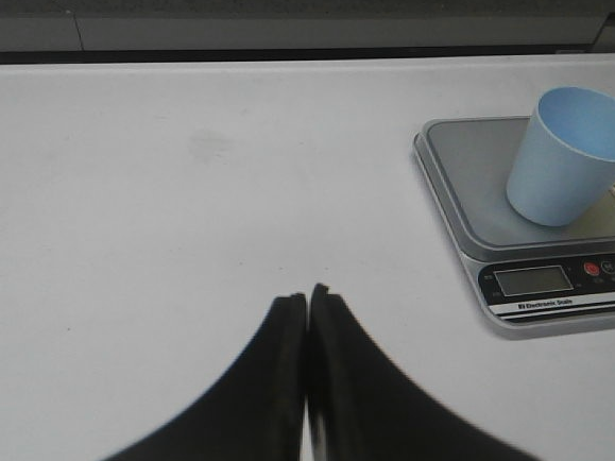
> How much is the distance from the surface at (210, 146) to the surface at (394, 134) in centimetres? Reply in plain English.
The 3D distance between the surface at (210, 146) and the surface at (394, 134) comes to 17.9 cm.
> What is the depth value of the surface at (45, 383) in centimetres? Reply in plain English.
In this image, the depth of the surface at (45, 383) is roughly 33.3 cm.
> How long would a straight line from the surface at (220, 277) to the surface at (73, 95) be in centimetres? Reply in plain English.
The estimated distance from the surface at (73, 95) to the surface at (220, 277) is 26.0 cm.
